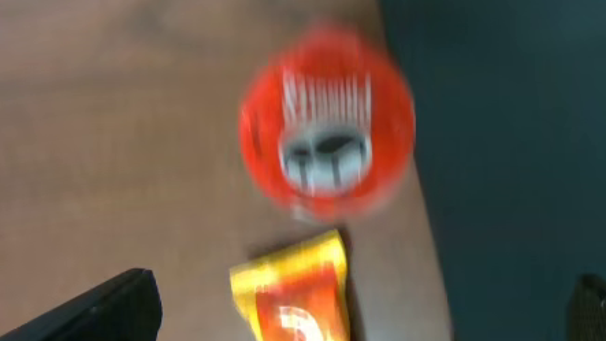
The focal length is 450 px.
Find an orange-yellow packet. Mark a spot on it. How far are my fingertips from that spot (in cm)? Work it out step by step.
Where the fingertips would meet: pixel (355, 294), depth ≈ 9.5 cm
Orange-yellow packet: pixel (287, 286), depth ≈ 24.5 cm
Ahead = object depth - fingertip depth = 24.5 - 9.5 = 15.0 cm
Right of the fingertips ≈ -3.8 cm
Down from the fingertips ≈ 4.9 cm
Straight-line distance = √(ahead² + right² + down²) = √(15.0² + (-3.8)² + 4.9²) = 16.2 cm
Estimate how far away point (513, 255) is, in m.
0.26
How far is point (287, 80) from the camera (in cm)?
18.2
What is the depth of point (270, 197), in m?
0.28
